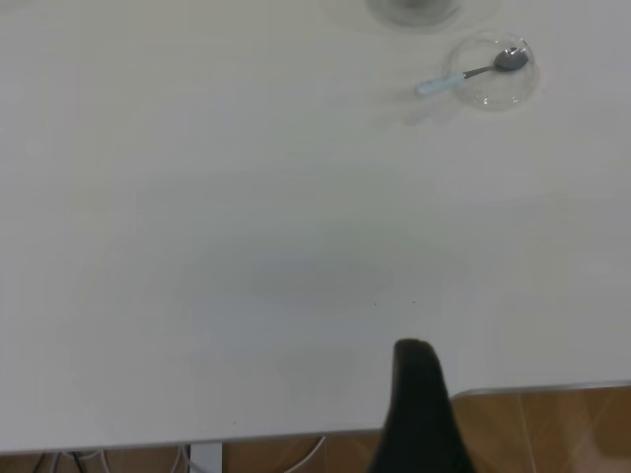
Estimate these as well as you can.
the spot at (201, 350) vs the spot at (564, 87), which is further away
Use a full sentence.
Answer: Between the spot at (201, 350) and the spot at (564, 87), the greater distance from the camera belongs to the spot at (564, 87).
What's the depth of the spoon at (463, 76) in this frame? Use a full sentence.
Answer: Along the camera's viewing axis, the spoon at (463, 76) is 22.8 inches out.
Which one is closer up, the spot at (414, 446) or the spot at (525, 419)? Use a full sentence.
Answer: Between the spot at (414, 446) and the spot at (525, 419), the one more in the foreground is the spot at (414, 446).
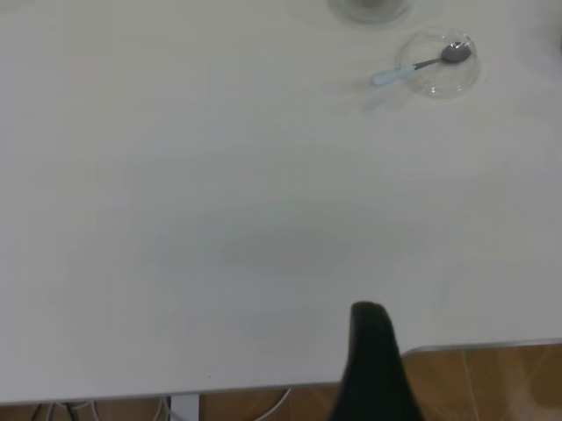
the spot at (309, 295) vs the spoon at (421, 66), which is further away
Use a full sentence.
Answer: Between the spot at (309, 295) and the spoon at (421, 66), the greater distance from the camera belongs to the spoon at (421, 66).
What's the depth of the wooden floor at (492, 386) in this frame? Use a full sentence.
Answer: Along the camera's viewing axis, the wooden floor at (492, 386) is 47.6 inches out.
